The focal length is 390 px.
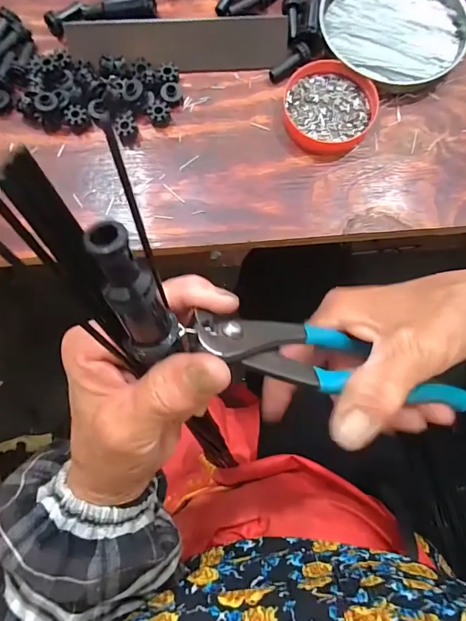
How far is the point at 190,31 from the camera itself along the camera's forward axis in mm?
391

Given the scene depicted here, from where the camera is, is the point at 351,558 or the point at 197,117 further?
the point at 197,117

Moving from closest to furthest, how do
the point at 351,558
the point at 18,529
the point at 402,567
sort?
1. the point at 18,529
2. the point at 402,567
3. the point at 351,558

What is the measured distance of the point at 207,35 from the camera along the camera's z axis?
0.397 metres

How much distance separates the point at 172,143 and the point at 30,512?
29.7 centimetres

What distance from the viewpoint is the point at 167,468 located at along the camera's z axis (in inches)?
18.26

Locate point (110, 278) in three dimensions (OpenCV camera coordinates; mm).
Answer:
(-40, -10, 128)

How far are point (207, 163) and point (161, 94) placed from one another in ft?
0.234

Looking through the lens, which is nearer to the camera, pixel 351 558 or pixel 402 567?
pixel 402 567

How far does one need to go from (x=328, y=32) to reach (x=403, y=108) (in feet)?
0.318

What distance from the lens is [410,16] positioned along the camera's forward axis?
14.51 inches

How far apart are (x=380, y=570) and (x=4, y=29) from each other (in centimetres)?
51.6

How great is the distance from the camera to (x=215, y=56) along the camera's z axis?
40.9 cm

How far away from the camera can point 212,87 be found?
0.363m

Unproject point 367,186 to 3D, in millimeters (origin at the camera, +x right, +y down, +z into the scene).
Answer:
(117, -107, 337)

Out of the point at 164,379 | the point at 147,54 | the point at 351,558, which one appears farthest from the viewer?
the point at 147,54

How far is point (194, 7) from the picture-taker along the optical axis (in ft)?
1.247

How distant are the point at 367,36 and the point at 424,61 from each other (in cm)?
5.6

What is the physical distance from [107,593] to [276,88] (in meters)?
0.400

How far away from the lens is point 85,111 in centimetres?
34.6

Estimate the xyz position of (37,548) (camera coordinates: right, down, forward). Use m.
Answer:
(-0.097, 0.119, 0.194)

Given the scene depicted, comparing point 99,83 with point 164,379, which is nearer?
point 164,379

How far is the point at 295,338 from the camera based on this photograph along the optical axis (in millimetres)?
197
